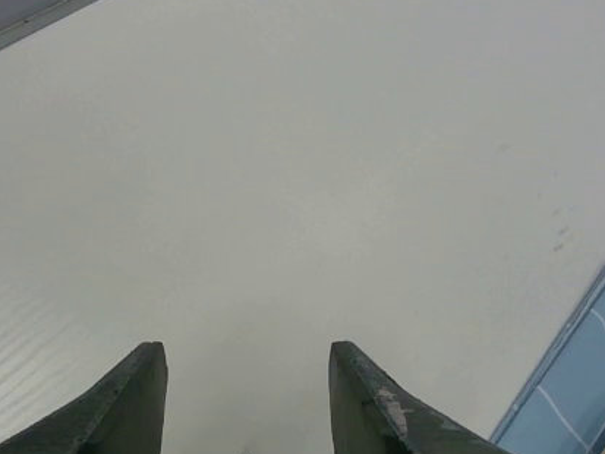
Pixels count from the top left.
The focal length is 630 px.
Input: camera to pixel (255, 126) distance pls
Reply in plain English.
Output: The camera is separated from pixel (255, 126) by 0.427 meters.
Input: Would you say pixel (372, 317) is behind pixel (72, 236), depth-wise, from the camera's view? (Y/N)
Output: Y.
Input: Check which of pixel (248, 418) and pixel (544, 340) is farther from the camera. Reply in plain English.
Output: Checking pixel (248, 418) against pixel (544, 340), the farther from the camera turns out to be pixel (544, 340).
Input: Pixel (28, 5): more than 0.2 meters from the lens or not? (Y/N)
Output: Y.
